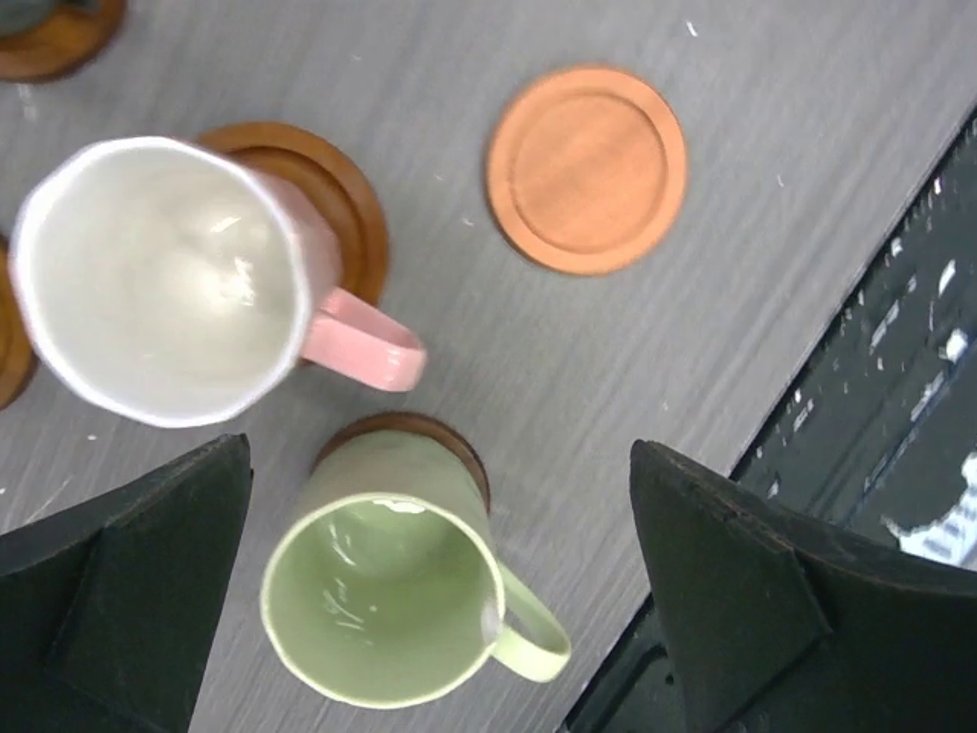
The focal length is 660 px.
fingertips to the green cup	184 mm.
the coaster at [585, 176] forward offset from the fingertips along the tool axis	171 mm.
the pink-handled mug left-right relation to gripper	Left.
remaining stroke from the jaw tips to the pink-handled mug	129 mm.
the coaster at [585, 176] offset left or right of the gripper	63 mm right.
